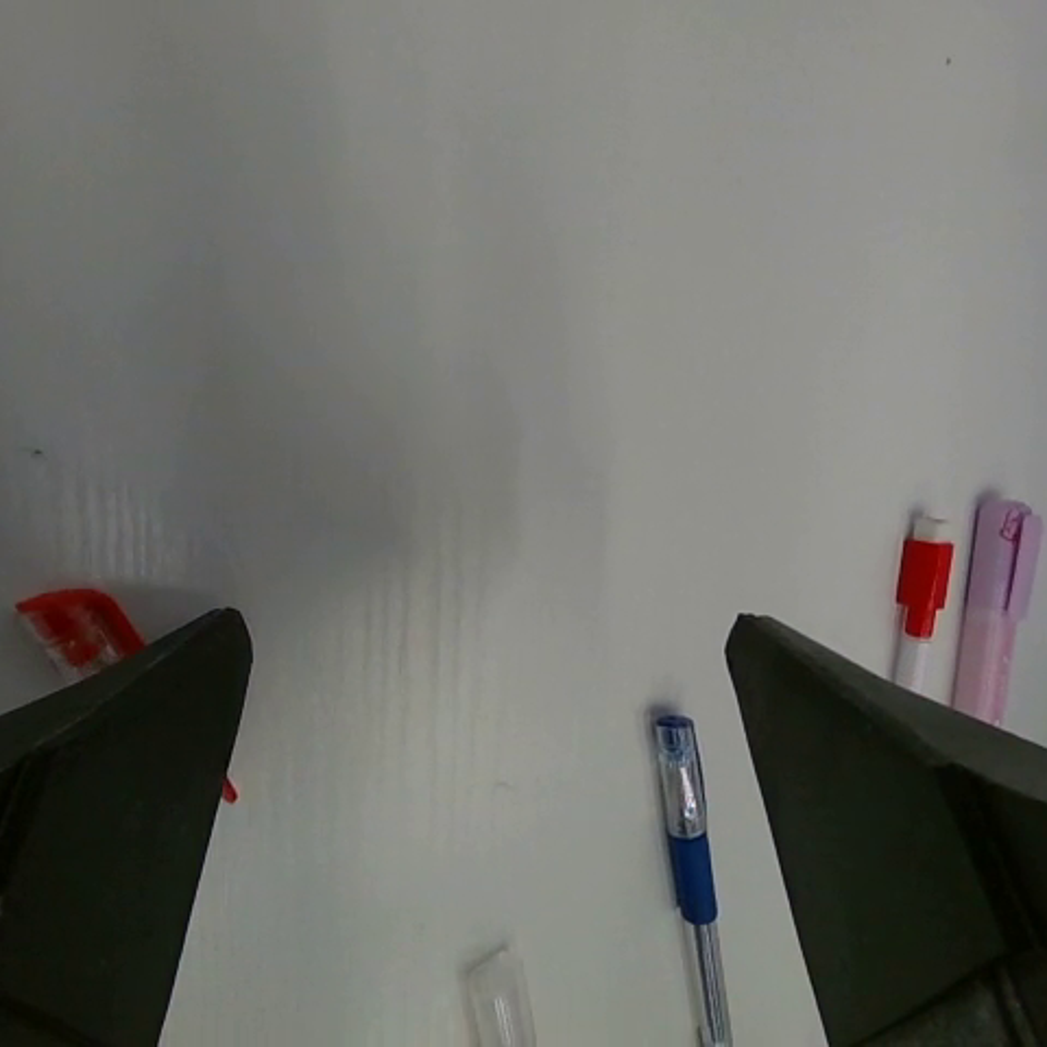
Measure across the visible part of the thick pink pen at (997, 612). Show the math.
Actual size: about 2.2 cm
Edge pixels: (966, 608), (1024, 616)
Size in pixels = sqrt((1024 - 966)^2 + (616 - 608)^2) = 59 px
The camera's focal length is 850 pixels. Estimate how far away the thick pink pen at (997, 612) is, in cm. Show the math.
Distance = focal length * actual size / size in pixels = 850 * 2.2 / 59 = 31.7 cm
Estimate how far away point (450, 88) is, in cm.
16.6
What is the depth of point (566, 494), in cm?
19.7
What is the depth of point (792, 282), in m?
0.238
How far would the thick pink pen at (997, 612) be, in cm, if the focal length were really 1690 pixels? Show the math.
Distance = focal length * actual size / size in pixels = 1690 * 2.2 / 59 = 63.0 cm
